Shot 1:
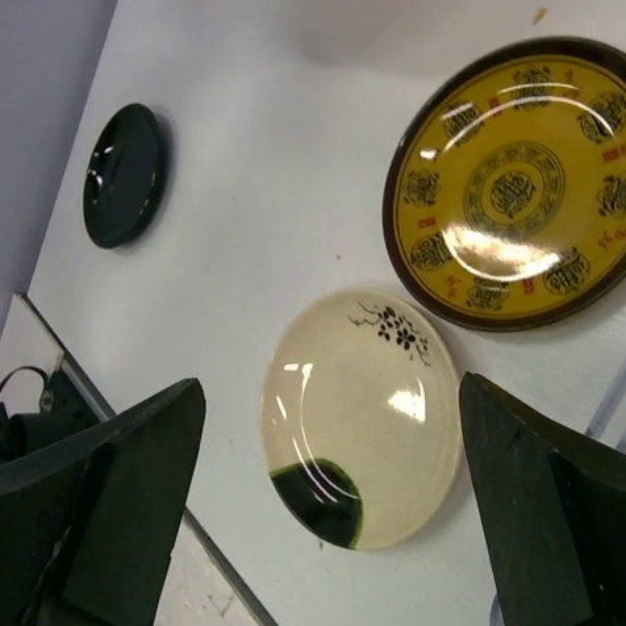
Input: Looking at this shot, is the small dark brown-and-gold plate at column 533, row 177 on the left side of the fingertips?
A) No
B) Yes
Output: A)
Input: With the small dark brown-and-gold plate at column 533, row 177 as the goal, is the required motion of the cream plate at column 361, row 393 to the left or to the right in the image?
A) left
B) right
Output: B)
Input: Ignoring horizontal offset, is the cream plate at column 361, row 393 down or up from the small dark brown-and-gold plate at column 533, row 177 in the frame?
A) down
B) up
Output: A)
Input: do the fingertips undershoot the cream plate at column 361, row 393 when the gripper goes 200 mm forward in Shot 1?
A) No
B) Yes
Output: A)
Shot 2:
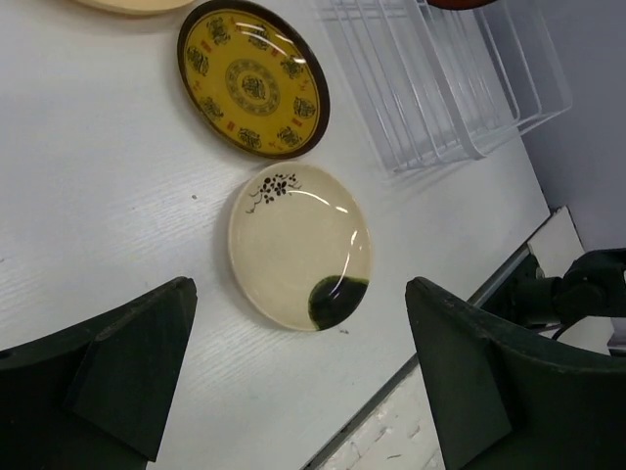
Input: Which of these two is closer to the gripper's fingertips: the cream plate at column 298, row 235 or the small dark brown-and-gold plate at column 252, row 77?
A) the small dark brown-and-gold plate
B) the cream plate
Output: B)
